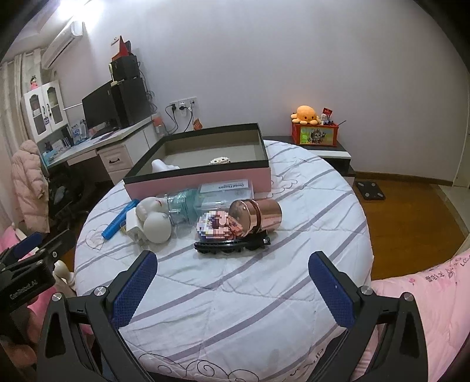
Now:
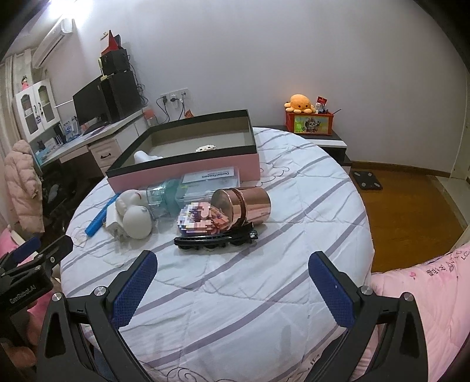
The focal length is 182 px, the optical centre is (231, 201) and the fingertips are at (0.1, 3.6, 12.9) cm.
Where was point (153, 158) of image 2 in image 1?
[171, 167]
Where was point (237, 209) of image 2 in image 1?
[254, 219]
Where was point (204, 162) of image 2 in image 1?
[219, 173]
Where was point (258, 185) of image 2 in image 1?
[269, 196]
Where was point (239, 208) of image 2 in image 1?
[255, 217]
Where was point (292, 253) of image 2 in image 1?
[300, 258]
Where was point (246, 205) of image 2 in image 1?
[262, 215]
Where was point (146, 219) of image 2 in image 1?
[166, 225]
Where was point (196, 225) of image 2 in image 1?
[215, 231]
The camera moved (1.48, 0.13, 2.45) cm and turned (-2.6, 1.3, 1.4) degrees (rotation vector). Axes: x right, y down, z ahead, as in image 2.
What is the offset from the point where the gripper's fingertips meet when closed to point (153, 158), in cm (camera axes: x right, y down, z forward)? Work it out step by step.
Match in image 1: (171, 167)
Lens distortion: too large to triangulate
Depth by eye ≈ 31.5 cm
Right of the camera ≈ -14.7 cm
Down from the camera ≈ -8.2 cm
From the fingertips = (right, down, depth) - fingertips = (-14.7, -8.2, 31.5) - (0.1, 3.6, 12.9) = (-14.8, -11.8, 18.6) cm
Between the fingers? no
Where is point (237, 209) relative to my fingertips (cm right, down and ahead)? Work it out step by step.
Match in image 1: (254, 219)
Lens distortion: small
With the camera's turn undone = (254, 219) rotated by (2.6, -1.3, -1.4) degrees = (250, 210)
Shift in x = 250 - 237 = 13 px
Pixels from centre = 250 - 231 = 19 px
Depth = (focal length × move right - pixels from centre × move ahead) / shift = (182 × 1.48 - 19 × 2.45) / 13 = (269.36 - 46.55) / 13 = 222.81 / 13 = 17.1 cm
Right of the camera = (x - centre x) × depth / focal length = (237 - 231) × 17.1 / 182 = 0.6 cm
Down from the camera = (y - centre y) × depth / focal length = (209 - 201) × 17.1 / 182 = 0.8 cm
From the fingertips = (right, down, depth) - fingertips = (0.6, 0.8, 17.1) - (0.1, 3.6, 12.9) = (0.5, -2.8, 4.2) cm
Between the fingers? no
